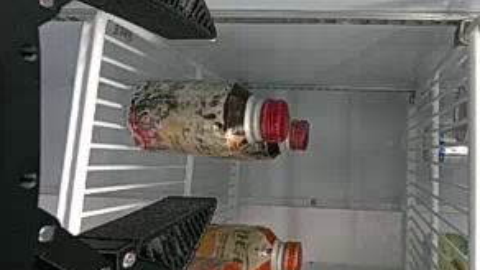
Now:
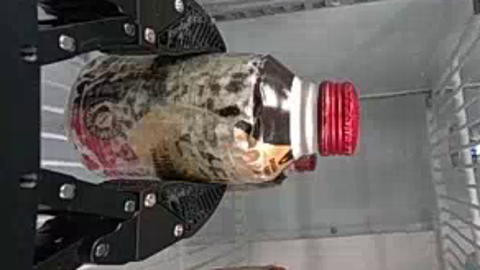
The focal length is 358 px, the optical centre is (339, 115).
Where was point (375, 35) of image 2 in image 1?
[373, 46]
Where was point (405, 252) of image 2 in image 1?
[374, 227]
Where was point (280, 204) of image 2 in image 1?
[270, 174]
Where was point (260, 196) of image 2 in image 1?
[252, 166]
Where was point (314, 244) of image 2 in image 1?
[296, 212]
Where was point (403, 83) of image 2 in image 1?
[392, 82]
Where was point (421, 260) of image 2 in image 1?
[387, 236]
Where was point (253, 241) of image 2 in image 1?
[243, 203]
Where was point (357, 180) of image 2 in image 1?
[341, 160]
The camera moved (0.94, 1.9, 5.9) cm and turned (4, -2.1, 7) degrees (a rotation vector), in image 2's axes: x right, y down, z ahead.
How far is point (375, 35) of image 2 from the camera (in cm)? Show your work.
Same point in image 1: (373, 46)
Lens distortion: small
Without the rotation = (373, 46) rotated by (-4, 2.1, -7) degrees = (379, 67)
Shift in y = 67 − 35 = 32 px
Pixels from centre = 67 − 115 = -48 px
Depth = (focal length × move down − pixels from centre × move ahead) ÷ shift = (358 × 1.9 − (-48) × 5.9) ÷ 32 = (680.2 − (-283.2)) ÷ 32 = 963.4 ÷ 32 = 30.1 cm
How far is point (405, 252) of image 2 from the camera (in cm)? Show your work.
Same point in image 1: (374, 227)
Lens distortion: small
Without the rotation = (374, 227) rotated by (-4, 2.1, -7) degrees = (404, 250)
Shift in y = 250 − 252 = -2 px, too small to triangulate
Depth ≈ 48.0 cm
